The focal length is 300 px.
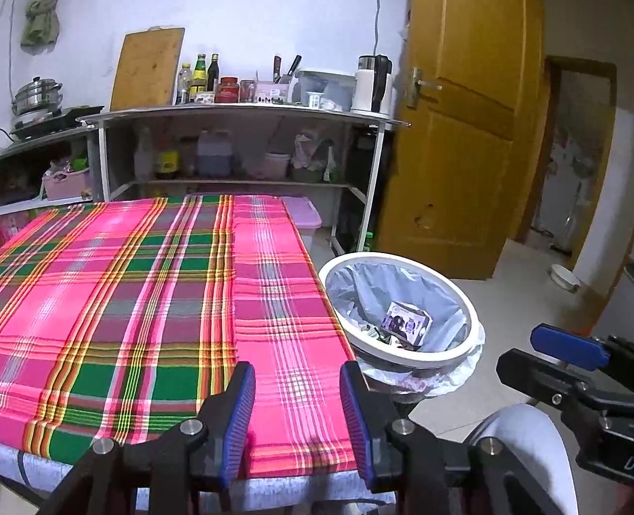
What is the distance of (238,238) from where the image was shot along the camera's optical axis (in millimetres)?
441

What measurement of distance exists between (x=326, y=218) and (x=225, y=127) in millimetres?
717

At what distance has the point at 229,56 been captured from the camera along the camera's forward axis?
44.98 inches

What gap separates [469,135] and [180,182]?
1318 mm

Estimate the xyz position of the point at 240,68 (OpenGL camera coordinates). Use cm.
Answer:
(-33.8, 90.1, -118.0)

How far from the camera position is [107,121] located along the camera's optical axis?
2.651ft

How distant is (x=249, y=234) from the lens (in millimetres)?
462

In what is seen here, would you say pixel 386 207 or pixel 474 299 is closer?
pixel 386 207

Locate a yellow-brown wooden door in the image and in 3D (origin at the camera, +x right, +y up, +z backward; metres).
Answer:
(464, 120), at (0.671, 0.636, -1.150)

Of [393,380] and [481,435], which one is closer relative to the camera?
[481,435]

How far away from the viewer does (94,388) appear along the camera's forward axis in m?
0.174

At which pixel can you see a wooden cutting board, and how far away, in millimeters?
[146,69], 1026 millimeters

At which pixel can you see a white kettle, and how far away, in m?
[369,83], 0.922 m

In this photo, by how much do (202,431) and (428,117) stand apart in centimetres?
134.7

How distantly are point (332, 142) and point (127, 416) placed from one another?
54.13 inches

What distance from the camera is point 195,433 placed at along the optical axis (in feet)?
0.218

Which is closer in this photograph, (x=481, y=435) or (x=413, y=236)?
(x=481, y=435)

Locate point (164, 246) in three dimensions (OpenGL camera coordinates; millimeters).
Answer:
(-221, 20, -398)

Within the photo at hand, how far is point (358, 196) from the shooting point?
1.229 m

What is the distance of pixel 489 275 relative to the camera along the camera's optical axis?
1.606 m
